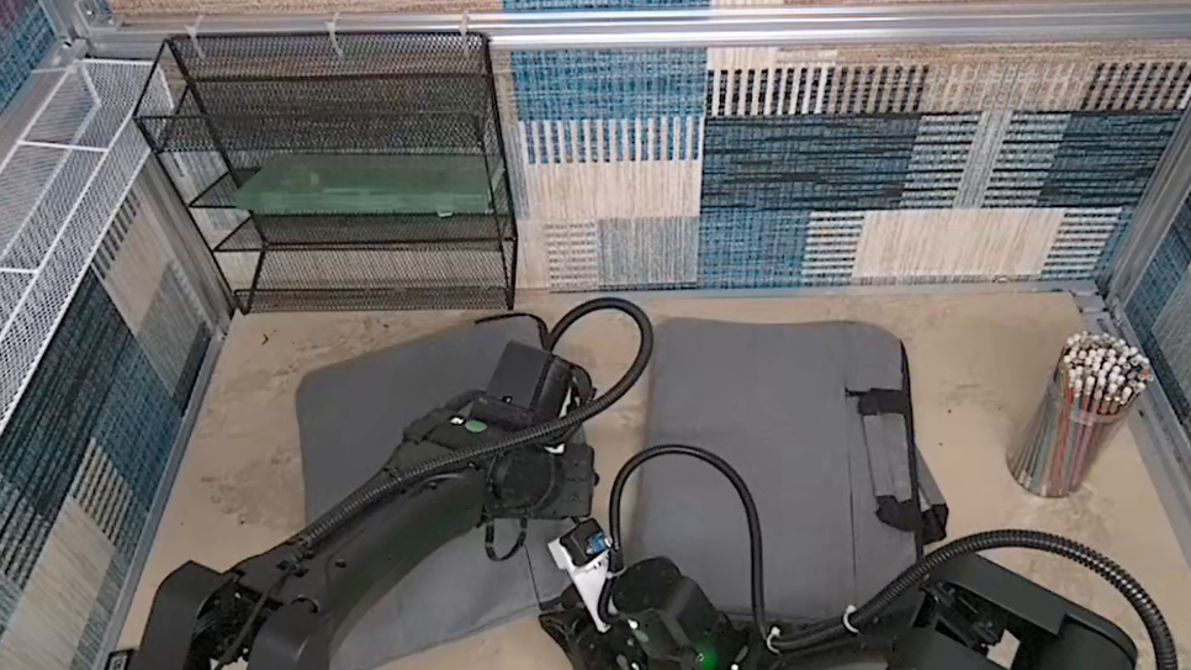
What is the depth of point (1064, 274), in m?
1.266
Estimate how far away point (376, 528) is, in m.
0.554
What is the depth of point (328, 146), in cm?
108.7
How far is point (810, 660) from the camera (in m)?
0.637
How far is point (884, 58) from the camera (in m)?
1.018
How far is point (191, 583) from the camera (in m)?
0.490
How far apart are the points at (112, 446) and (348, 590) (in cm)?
65.3
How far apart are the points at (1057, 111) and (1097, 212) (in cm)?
18.3
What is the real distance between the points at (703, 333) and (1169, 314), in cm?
58.3
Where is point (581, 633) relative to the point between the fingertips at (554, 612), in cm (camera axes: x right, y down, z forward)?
3.3, -0.6, -10.0
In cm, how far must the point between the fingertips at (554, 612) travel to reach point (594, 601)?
12.2
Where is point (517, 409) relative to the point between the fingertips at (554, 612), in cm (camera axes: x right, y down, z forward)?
-1.1, -20.5, -20.1
